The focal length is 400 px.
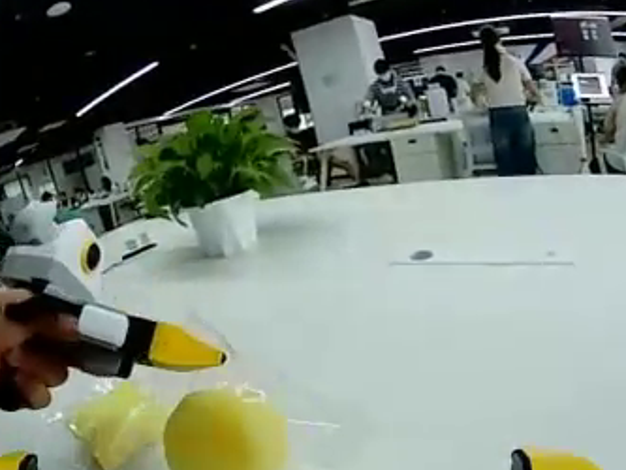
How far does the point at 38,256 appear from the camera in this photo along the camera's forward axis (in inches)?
9.25

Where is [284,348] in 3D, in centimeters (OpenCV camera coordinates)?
(-3.2, 13.4, 45.3)

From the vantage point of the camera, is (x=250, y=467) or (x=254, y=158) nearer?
(x=250, y=467)

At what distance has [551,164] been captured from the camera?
2.638m

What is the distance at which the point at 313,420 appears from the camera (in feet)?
1.062

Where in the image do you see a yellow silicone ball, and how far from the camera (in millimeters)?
(224, 444), 216 millimeters

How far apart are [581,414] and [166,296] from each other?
2.277ft

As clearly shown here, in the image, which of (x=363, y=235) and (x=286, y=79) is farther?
(x=286, y=79)

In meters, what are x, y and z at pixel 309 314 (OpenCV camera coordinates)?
(-0.004, 0.106, 0.521)

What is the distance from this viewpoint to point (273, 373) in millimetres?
409

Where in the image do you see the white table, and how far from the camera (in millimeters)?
[557,329], 356 millimeters

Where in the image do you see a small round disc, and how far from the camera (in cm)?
[422,256], 62.1 cm

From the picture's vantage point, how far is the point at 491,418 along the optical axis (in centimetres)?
27.3

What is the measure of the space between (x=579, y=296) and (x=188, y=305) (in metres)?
0.595

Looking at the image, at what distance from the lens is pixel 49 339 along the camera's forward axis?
230 mm

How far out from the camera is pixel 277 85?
596.4 centimetres

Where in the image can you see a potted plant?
[205,179]

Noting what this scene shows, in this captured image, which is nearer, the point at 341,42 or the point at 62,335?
the point at 62,335

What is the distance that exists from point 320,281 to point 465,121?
2.856 metres

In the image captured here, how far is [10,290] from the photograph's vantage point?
0.225 m

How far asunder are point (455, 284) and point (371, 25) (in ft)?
20.400
